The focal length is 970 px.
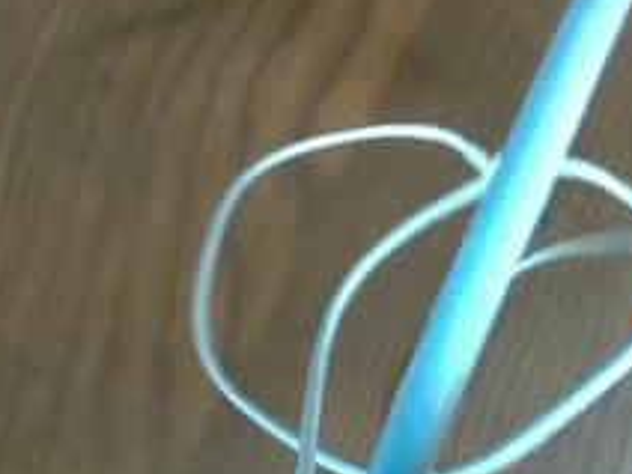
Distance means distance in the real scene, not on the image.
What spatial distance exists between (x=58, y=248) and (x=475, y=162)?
6.08 inches

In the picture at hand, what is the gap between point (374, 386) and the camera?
341 mm

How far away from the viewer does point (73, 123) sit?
1.167 ft

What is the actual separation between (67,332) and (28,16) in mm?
118

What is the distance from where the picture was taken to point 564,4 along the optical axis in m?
0.335

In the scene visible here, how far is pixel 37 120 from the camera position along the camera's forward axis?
35.8 cm

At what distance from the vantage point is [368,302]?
34.1cm

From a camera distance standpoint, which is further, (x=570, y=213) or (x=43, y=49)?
(x=43, y=49)

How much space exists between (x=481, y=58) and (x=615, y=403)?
0.127 meters

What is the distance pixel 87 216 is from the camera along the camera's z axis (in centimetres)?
35.5

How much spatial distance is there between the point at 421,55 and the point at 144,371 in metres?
0.150

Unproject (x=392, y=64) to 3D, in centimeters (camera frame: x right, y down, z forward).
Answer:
(2.6, -6.0, 34.2)

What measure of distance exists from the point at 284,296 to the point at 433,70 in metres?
0.095

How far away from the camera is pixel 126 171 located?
1.159ft

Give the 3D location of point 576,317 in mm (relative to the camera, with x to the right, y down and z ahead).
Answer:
(89, 28, 332)

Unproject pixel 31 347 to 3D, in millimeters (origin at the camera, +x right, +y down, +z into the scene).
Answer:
(-106, 41, 357)

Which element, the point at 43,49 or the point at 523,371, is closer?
the point at 523,371

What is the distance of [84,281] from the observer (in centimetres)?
35.5

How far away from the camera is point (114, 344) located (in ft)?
1.158
